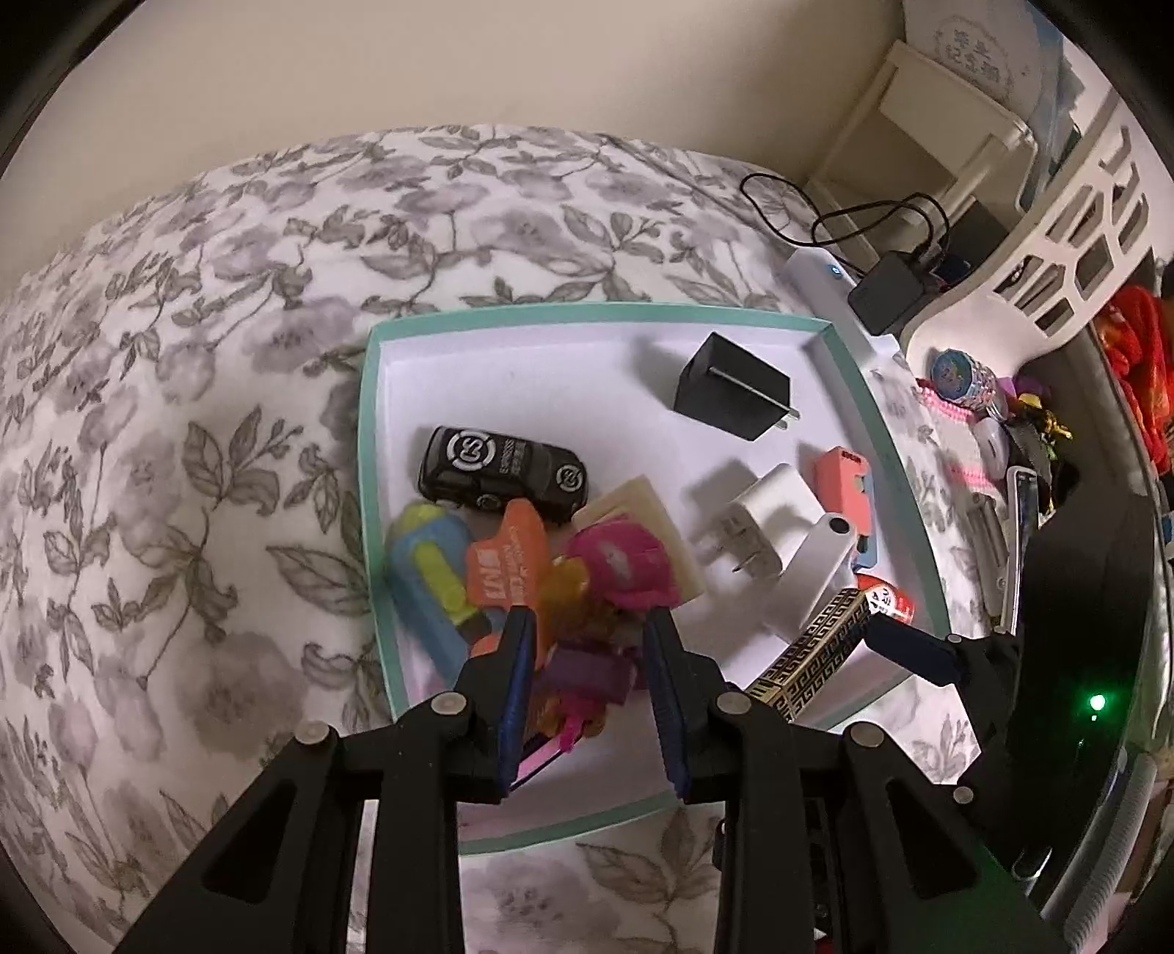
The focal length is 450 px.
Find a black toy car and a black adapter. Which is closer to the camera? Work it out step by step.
Black toy car: pixel (470, 468), depth ~ 16.8 cm
Black adapter: pixel (899, 286), depth ~ 23.2 cm
Comparison: 16.8 < 23.2
Answer: black toy car
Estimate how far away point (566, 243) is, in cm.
26.5
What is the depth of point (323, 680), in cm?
15.4
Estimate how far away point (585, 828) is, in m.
0.133
